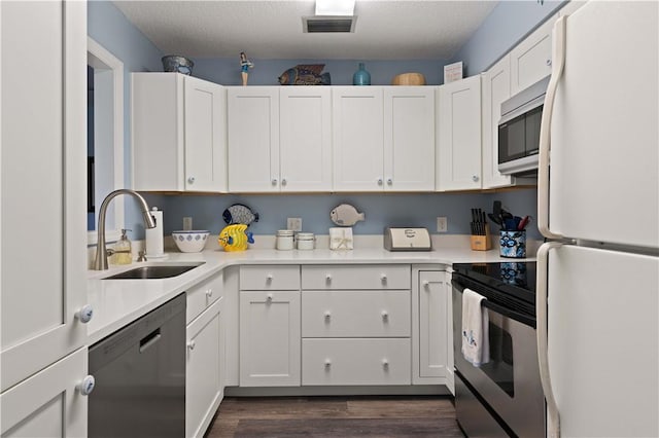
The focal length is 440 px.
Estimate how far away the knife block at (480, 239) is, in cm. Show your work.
Edge pixels: (484, 224), (484, 251)
Real size ≈ 18.7 cm
Apparent size = 251 - 224 = 27 px
Depth = focal length * real size / apparent size = 440 * 18.7 / 27 = 304.7 cm
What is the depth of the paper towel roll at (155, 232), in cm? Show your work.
Edge pixels: (153, 207), (155, 257)
Real size ≈ 32.1 cm
Apparent size = sqrt((155 - 153)^2 + (257 - 207)^2) = 50 px
Depth = focal length * real size / apparent size = 440 * 32.1 / 50 = 282.5 cm
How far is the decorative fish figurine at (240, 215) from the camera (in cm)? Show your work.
Edge pixels: (222, 214), (259, 215)
Real size ≈ 28.6 cm
Apparent size = sqrt((259 - 222)^2 + (215 - 214)^2) = 37 px
Depth = focal length * real size / apparent size = 440 * 28.6 / 37 = 340.1 cm
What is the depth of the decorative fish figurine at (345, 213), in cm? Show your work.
Edge pixels: (329, 215), (364, 215)
Real size ≈ 27.1 cm
Apparent size = 364 - 329 = 35 px
Depth = focal length * real size / apparent size = 440 * 27.1 / 35 = 340.7 cm
